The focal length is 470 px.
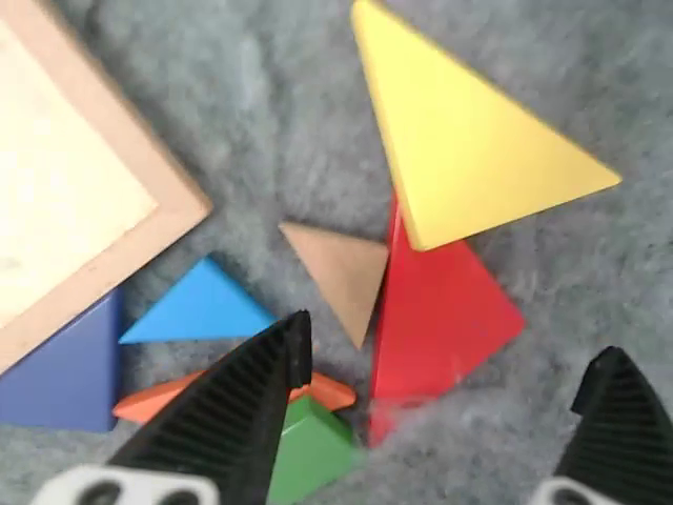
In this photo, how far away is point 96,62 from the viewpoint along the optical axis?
12.9 cm

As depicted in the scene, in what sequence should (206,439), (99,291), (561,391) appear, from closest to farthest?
(206,439)
(99,291)
(561,391)

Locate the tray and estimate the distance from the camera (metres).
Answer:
(159, 179), 0.132 metres

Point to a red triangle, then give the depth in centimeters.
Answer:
(436, 317), 15.5 centimeters

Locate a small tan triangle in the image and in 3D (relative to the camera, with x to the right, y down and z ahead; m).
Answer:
[342,268], at (-0.001, 0.005, 0.148)

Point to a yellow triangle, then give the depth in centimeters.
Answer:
[463, 147], 13.8 centimeters

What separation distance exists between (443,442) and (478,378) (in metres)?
0.03

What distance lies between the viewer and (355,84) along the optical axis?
140mm

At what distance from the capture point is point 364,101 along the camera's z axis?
0.14 m

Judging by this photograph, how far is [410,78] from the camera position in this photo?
0.434ft

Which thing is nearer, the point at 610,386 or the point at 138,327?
the point at 610,386

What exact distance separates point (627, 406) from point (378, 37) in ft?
0.35

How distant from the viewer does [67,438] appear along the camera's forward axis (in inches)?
6.24

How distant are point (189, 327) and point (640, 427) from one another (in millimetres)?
117

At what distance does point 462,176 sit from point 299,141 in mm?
50

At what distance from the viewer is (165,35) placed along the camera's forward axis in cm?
13.0

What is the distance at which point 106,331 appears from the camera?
140mm

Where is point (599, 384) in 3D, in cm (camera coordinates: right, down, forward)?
(5.4, 2.8, 10.1)

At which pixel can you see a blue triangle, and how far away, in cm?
[201, 305], 14.3 cm

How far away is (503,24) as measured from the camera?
5.53 inches

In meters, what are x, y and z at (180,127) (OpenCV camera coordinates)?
(-0.048, -0.036, 0.137)

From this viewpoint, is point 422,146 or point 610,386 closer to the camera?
point 610,386
